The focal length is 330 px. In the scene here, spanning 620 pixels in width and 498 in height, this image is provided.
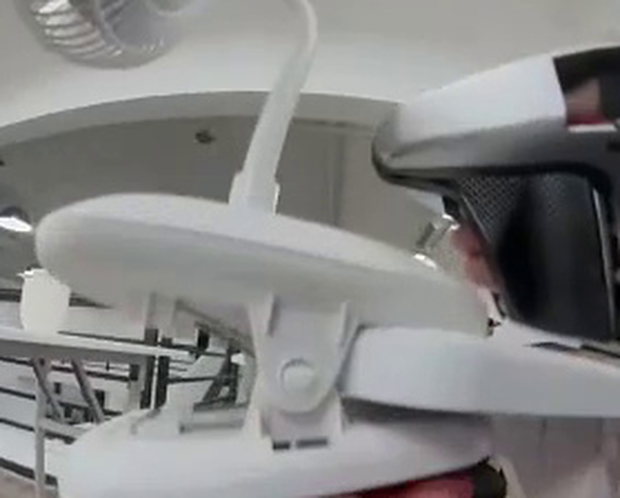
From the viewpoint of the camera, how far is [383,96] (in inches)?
69.38

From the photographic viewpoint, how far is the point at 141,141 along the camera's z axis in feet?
12.768

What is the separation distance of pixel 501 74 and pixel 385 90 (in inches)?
74.22

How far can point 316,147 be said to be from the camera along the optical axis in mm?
4187

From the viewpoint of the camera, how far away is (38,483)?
2.115ft

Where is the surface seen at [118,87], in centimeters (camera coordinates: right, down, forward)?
(-113.4, -103.2, 193.7)

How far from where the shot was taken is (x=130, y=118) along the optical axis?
2.025 meters

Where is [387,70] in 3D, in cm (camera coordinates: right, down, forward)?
(40.5, -100.6, 184.1)

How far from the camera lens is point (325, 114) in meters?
1.912

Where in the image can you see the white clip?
[254,361]

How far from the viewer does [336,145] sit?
4.118 meters

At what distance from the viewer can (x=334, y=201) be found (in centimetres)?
527.5
